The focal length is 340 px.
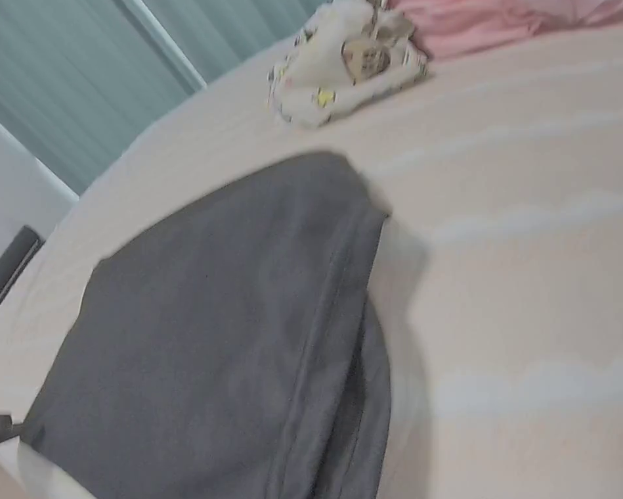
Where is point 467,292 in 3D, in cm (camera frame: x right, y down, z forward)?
(6.1, 1.5, 12.6)

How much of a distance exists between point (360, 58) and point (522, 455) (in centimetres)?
29.9

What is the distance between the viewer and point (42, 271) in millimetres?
754

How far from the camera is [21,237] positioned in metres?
2.070

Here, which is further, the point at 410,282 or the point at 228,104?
the point at 228,104

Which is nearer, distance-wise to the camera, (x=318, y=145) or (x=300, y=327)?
(x=300, y=327)

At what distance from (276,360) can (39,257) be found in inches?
48.83

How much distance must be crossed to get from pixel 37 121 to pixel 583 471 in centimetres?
293.4

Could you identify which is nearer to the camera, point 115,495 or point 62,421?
point 115,495

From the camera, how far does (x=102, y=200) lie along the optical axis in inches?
33.48

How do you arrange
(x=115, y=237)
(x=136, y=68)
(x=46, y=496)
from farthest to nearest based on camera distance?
(x=136, y=68) > (x=115, y=237) > (x=46, y=496)

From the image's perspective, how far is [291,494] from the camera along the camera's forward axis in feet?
0.271

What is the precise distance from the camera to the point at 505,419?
8.6 cm

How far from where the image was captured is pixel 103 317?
9.32 inches

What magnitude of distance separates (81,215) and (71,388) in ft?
2.968

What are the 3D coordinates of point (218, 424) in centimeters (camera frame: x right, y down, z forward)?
(-3.6, 6.4, 11.4)

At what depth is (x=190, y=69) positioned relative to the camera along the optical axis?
5.586 ft

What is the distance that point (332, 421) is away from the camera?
0.091 meters

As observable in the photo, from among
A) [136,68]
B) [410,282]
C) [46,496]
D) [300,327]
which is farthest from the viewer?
[136,68]

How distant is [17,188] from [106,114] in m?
0.948

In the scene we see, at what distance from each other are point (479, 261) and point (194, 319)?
13.2cm

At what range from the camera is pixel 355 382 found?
103 mm

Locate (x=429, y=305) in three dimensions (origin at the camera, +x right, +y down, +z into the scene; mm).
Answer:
(47, 21, 131)
